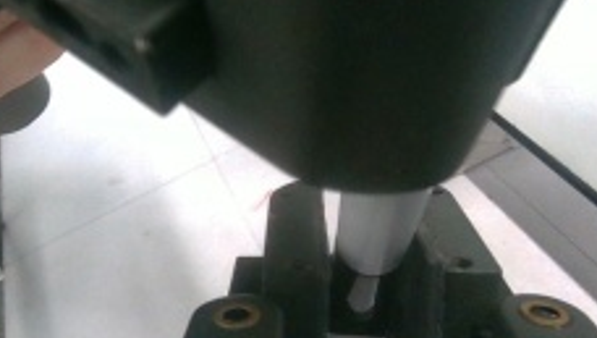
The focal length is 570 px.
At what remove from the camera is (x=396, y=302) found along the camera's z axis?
0.351 ft

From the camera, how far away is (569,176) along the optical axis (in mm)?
169

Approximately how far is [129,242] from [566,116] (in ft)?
0.583

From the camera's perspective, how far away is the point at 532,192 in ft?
0.671

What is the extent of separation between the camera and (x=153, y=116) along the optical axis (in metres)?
0.308

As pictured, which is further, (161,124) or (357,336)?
(161,124)

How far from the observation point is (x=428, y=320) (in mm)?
93

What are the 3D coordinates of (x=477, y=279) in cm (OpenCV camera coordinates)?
(2.8, 1.7, 8.8)

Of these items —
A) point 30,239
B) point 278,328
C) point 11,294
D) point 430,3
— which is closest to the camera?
point 430,3

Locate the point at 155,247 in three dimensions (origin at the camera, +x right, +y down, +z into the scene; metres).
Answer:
(-0.060, 0.033, 0.239)

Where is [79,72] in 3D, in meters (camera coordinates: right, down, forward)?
(-0.136, -0.060, 0.358)

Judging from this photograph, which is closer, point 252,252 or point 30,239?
point 252,252

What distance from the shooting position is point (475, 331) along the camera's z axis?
89 mm

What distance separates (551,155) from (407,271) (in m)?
0.095

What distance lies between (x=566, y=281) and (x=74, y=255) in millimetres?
197

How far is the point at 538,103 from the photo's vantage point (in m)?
0.182

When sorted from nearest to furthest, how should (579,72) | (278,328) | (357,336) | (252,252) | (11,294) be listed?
1. (278,328)
2. (357,336)
3. (579,72)
4. (252,252)
5. (11,294)

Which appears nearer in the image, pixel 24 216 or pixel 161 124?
pixel 24 216

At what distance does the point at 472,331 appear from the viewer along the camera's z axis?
0.089 m

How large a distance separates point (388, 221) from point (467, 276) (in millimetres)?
16

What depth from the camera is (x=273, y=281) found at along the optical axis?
0.302 ft

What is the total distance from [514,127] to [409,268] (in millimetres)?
105
